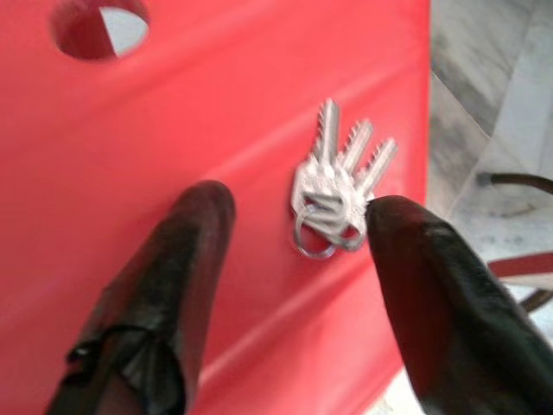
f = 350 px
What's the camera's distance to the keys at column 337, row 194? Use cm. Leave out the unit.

12.2

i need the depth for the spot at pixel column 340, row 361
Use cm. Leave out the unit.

11.3

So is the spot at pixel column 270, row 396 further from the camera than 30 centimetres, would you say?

No

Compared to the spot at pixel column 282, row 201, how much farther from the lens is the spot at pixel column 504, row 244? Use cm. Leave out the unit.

54.0

